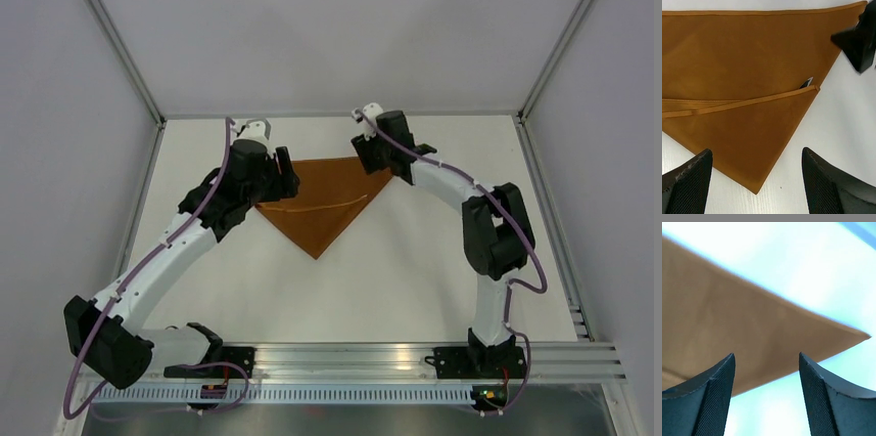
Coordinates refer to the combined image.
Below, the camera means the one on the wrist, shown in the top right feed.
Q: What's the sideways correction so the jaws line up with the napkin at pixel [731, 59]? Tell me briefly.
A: Around 43 mm left.
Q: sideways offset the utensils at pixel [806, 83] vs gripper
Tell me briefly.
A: I'd say 97 mm right.
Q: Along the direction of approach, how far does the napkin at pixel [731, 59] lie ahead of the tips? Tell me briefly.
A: Still 252 mm.
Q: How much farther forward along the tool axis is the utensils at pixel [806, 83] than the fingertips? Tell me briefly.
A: Roughly 250 mm ahead of the tips.
